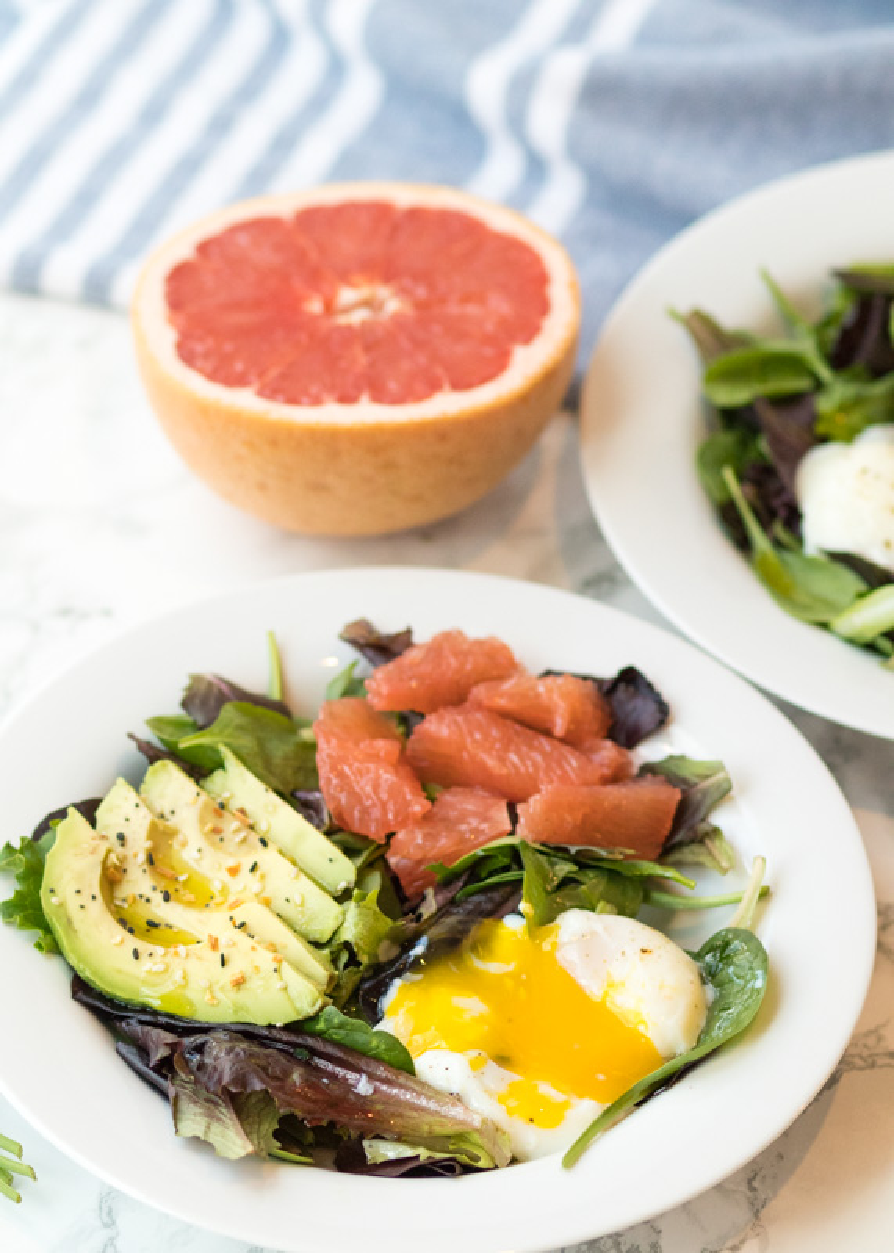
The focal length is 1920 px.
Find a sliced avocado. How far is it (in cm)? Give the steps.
Location: (157, 962)
Opposite edges: (44, 877), (288, 1021)
Size in pixels = √((288 - 44)² + (1021 - 877)²) = 283 px
Real size ≈ 6.0 cm
Depth = focal length × real size / size in pixels = 1920 × 6.0 / 283 = 40.7 cm
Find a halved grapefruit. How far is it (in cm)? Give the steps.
Location: (356, 350)
Opposite edges: (140, 365), (575, 334)
Size in pixels = √((575 - 140)² + (365 - 334)²) = 436 px
Real size ≈ 11.5 cm
Depth = focal length × real size / size in pixels = 1920 × 11.5 / 436 = 50.6 cm
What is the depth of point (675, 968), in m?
0.413
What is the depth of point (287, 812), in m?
0.441
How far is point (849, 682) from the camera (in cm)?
46.8
